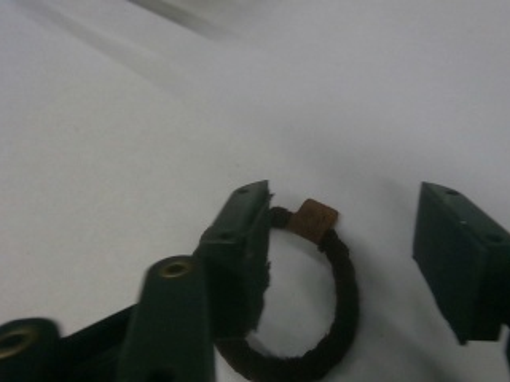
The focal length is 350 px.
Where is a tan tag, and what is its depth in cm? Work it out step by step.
Position in the image: (314, 218)
Endpoints: (297, 212), (330, 229)
Apparent span = √((330 − 297)² + (229 − 212)²) = 37 px
Real span ≈ 1.4 cm
Depth = focal length × real span ÷ apparent span = 350 × 1.4 ÷ 37 = 13.2 cm
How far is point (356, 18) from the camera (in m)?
0.193
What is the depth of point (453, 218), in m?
0.080
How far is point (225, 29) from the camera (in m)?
0.198
